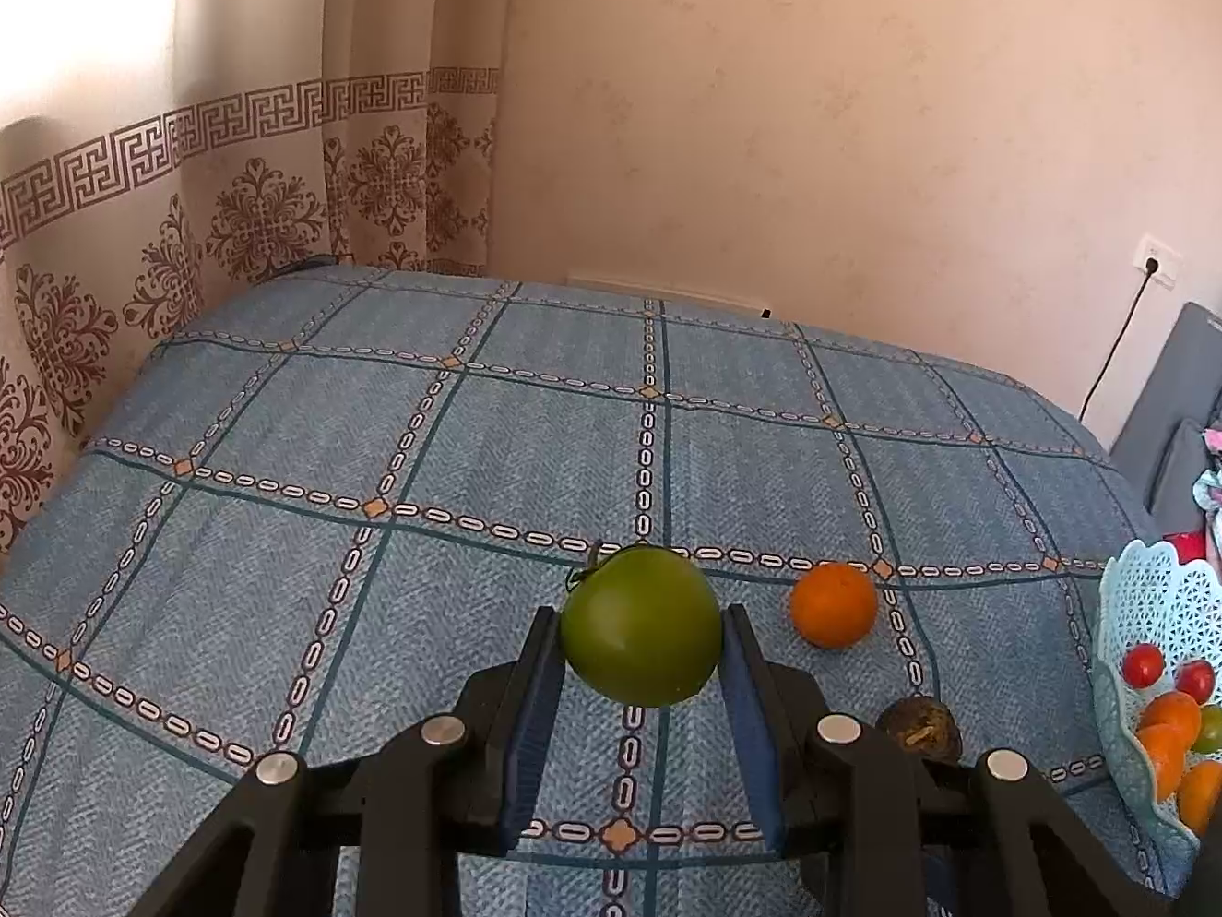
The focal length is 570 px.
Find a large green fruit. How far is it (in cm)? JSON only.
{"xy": [638, 627], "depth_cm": 10.8}
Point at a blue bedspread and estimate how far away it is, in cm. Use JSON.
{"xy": [326, 511], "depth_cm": 24.0}
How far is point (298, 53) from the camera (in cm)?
33.6
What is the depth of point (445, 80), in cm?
77.2
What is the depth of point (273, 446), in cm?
26.2
